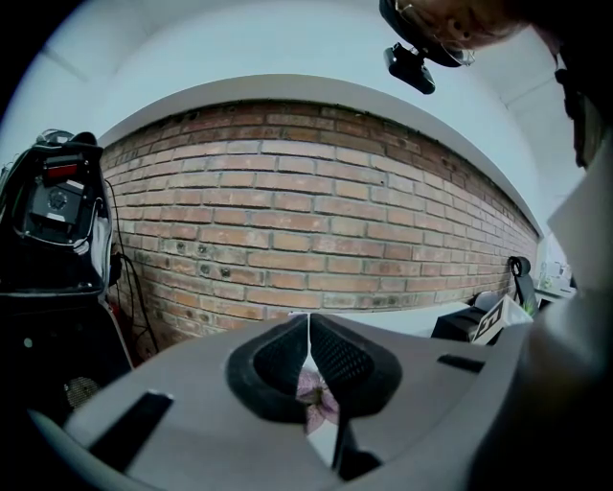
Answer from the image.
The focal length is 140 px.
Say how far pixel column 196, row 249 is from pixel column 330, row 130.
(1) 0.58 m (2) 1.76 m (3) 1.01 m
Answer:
1
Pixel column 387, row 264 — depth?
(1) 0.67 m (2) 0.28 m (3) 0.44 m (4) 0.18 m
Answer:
3
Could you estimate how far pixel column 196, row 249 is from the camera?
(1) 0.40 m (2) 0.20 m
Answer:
1
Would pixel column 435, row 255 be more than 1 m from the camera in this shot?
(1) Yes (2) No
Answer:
2
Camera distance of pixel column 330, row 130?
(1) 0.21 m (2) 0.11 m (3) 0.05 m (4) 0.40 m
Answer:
4
